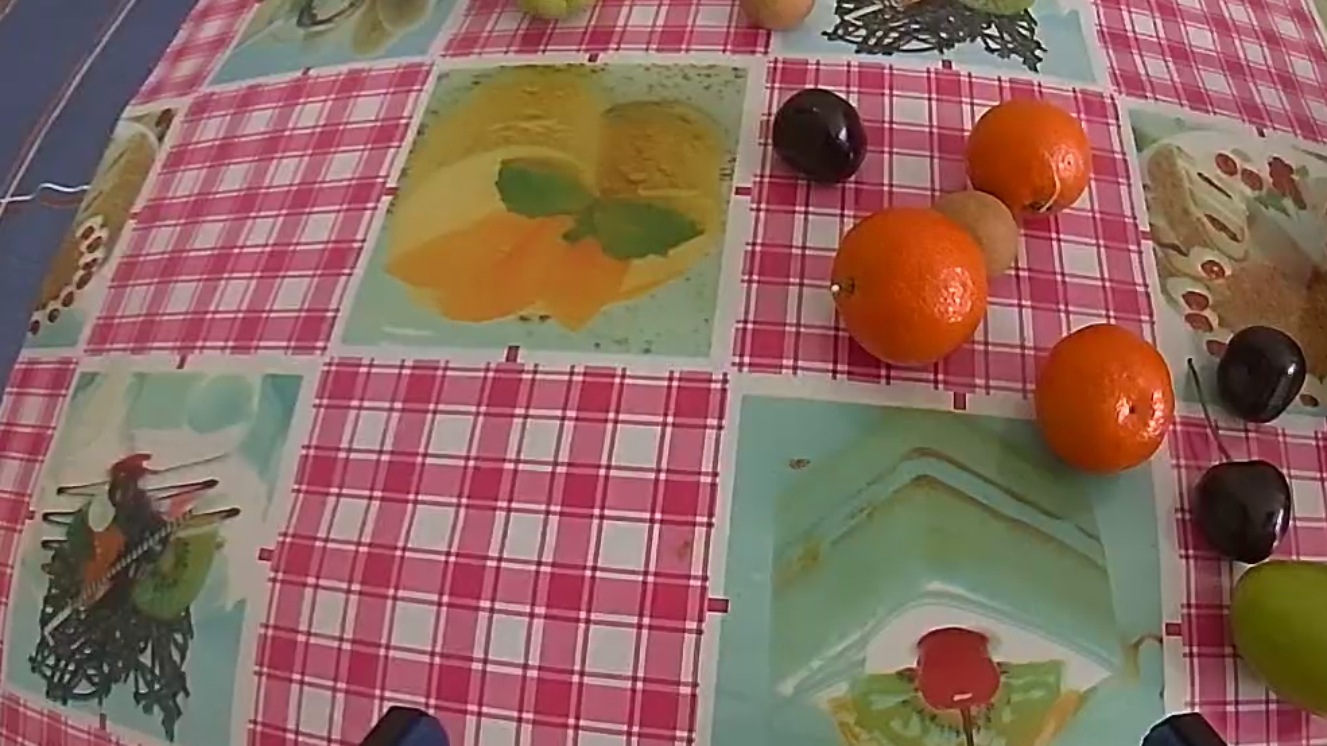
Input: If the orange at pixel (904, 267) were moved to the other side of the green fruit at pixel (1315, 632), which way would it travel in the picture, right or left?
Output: Right
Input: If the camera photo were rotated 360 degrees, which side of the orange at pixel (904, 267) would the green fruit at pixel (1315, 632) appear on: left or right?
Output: Right
